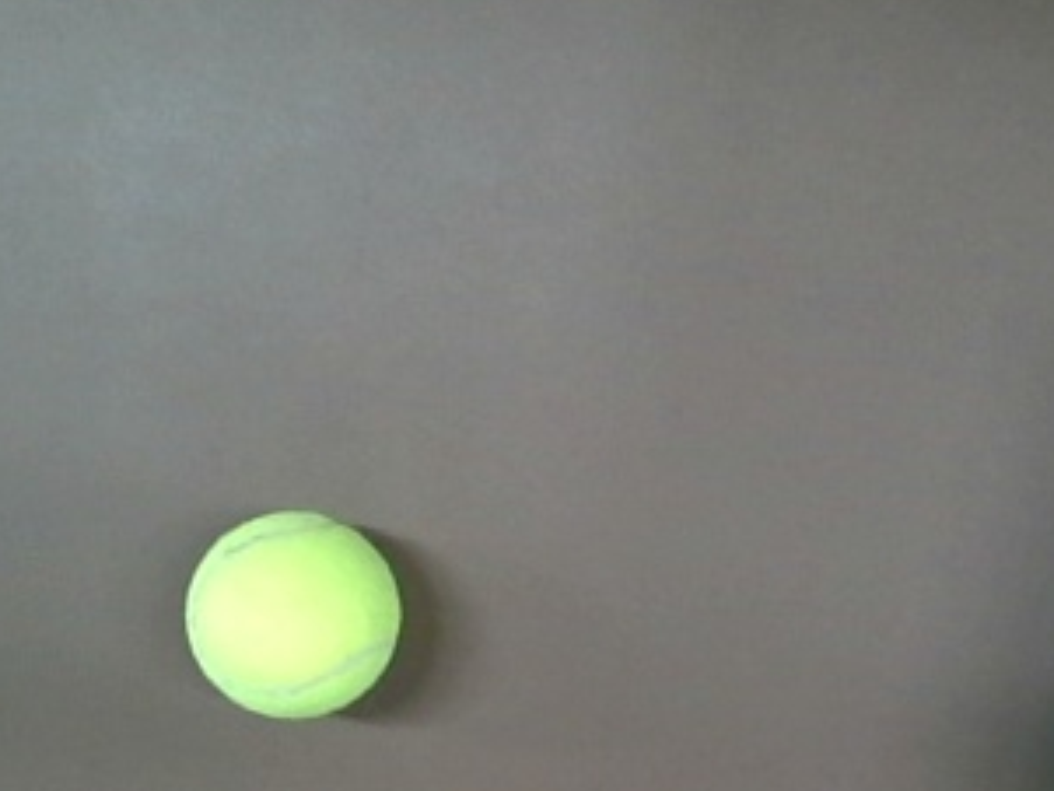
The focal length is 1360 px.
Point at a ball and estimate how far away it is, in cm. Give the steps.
Location: (295, 610)
Endpoints: (183, 616), (404, 616)
Span in pixels = 404 - 183 = 221 px
Physical span: about 6.7 cm
Depth = focal length * physical span / span in pixels = 1360 * 6.7 / 221 = 41.2 cm
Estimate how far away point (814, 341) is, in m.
0.460
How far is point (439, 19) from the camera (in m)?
0.453
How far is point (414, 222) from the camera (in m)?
0.461
